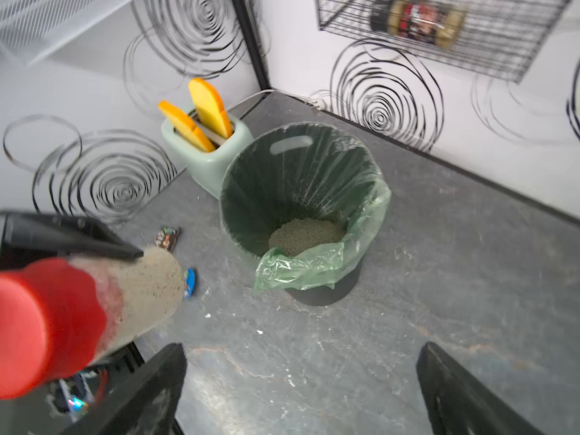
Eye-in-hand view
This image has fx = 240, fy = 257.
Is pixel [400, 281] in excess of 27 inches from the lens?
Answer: No
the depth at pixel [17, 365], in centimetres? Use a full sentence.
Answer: From the viewpoint of this photo, pixel [17, 365] is 12.9 centimetres away.
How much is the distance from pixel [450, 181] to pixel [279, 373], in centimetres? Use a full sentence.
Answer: Taking depth into account, pixel [450, 181] and pixel [279, 373] are 50.4 centimetres apart.
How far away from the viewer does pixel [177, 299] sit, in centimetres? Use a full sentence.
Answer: In this image, the depth of pixel [177, 299] is roughly 21.2 centimetres.
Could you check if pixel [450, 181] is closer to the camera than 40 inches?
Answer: Yes
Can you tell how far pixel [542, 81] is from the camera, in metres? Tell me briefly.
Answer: Pixel [542, 81] has a depth from the camera of 0.372 metres.
